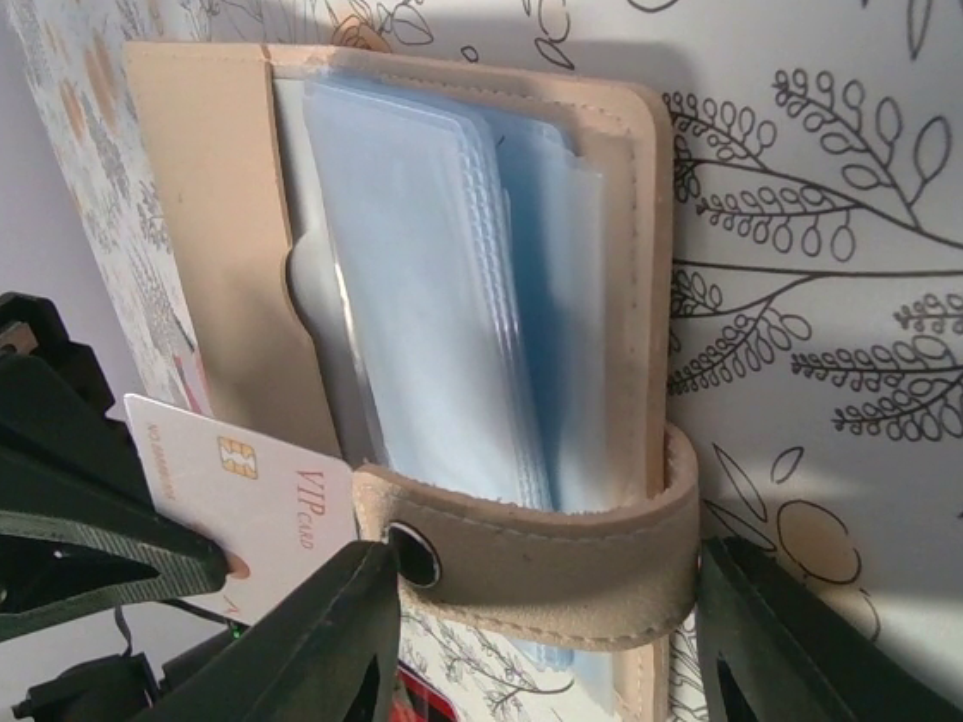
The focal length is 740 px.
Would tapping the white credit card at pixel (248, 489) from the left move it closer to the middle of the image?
Yes.
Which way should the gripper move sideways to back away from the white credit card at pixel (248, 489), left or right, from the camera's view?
Right.
